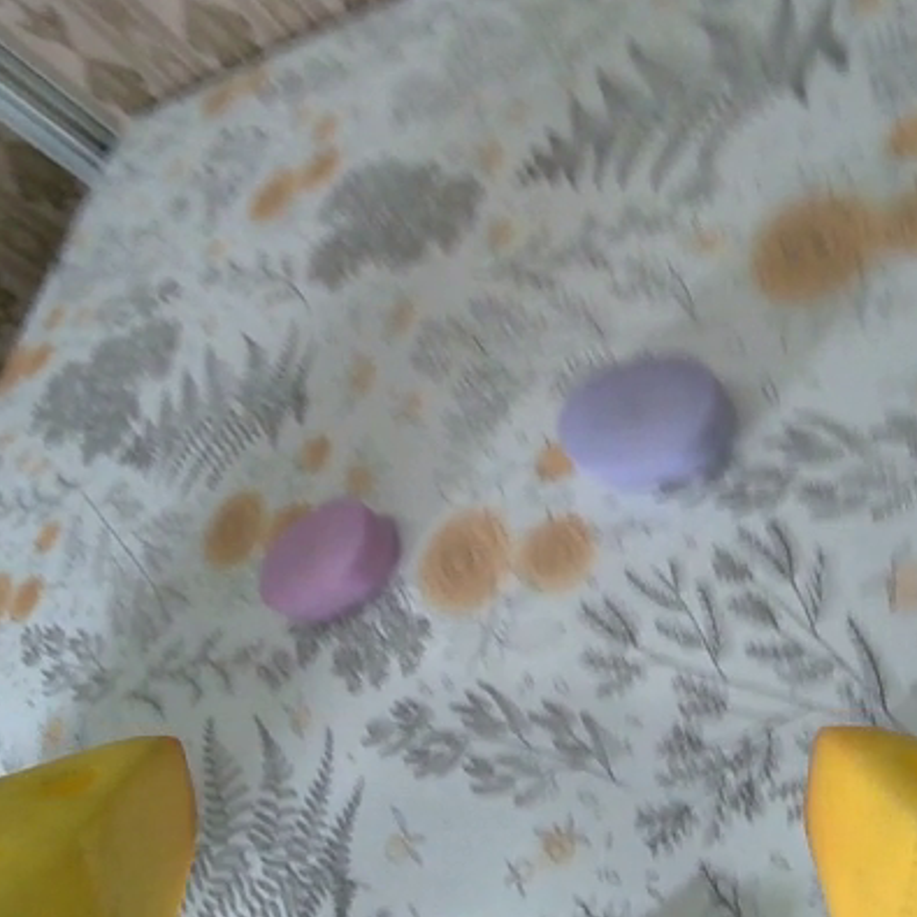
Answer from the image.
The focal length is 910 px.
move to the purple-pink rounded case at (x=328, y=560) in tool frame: left 2.5 in, then down 4.9 in, then forward 9.2 in
